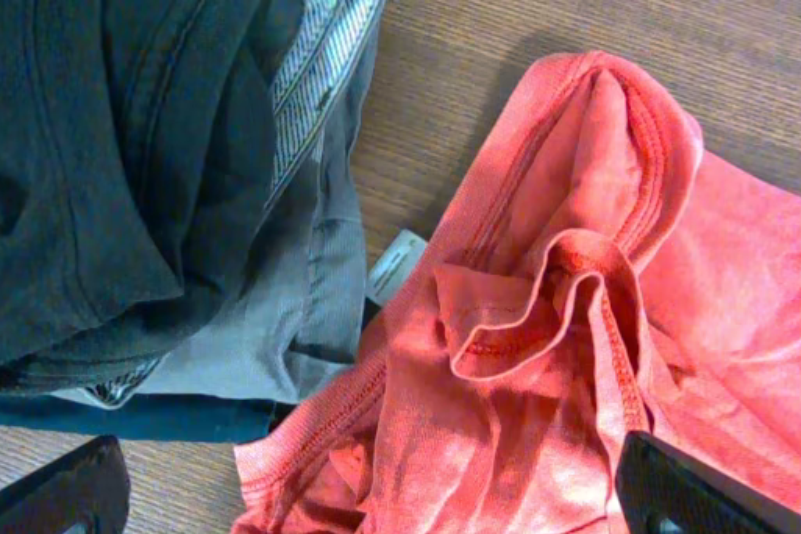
- To aim at the black garment seen at [74, 122], where should the TCP go, across and up or down?
- 0.087 meters to the left, 0.050 meters up
- Along the line the hand is pointing, how far ahead of the fingertips does the dark garment seen at [220, 420] lie?
- 0.071 meters
- From the wrist camera, does the dark garment seen at [220, 420] show up left or right of the gripper?
- left
- In this wrist-cam shot, is the fabric seen at [633, 295] on the left or the right side of the fingers?
- right
- Approach-axis distance from fingertips to the black garment seen at [74, 122], please.
- 0.081 meters
